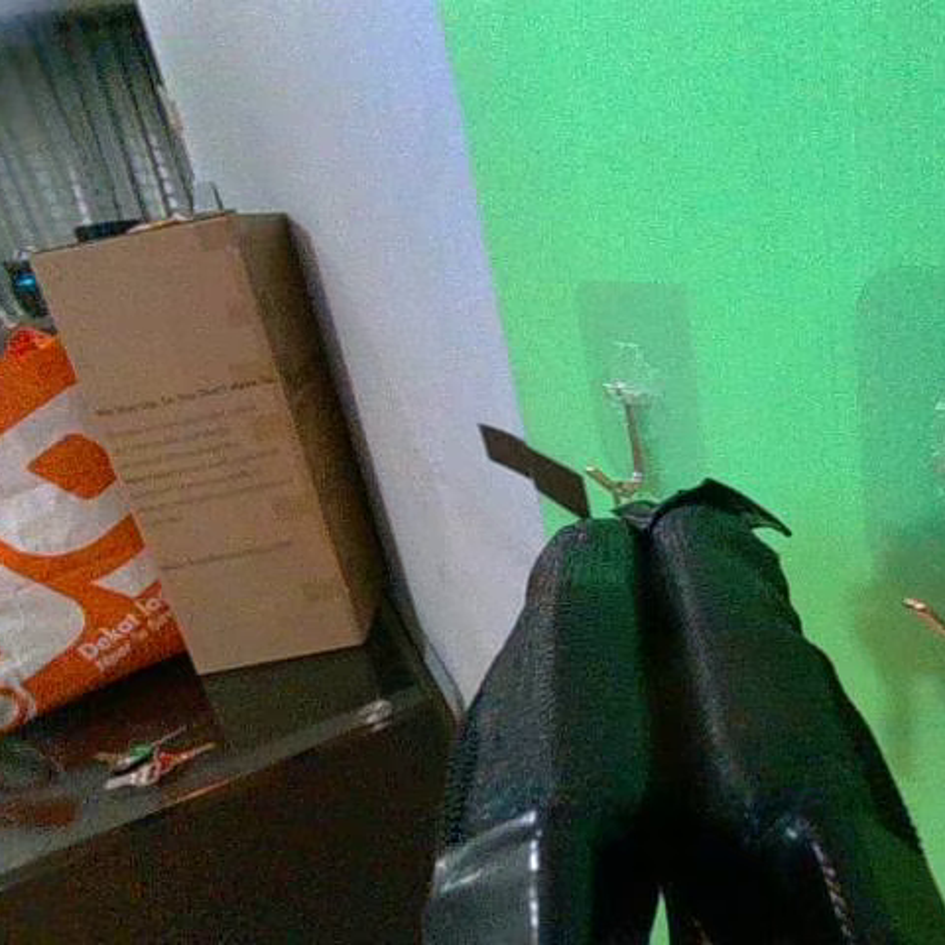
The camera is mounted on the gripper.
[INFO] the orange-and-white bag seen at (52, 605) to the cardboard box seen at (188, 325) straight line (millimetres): 294
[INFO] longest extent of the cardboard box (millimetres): 386
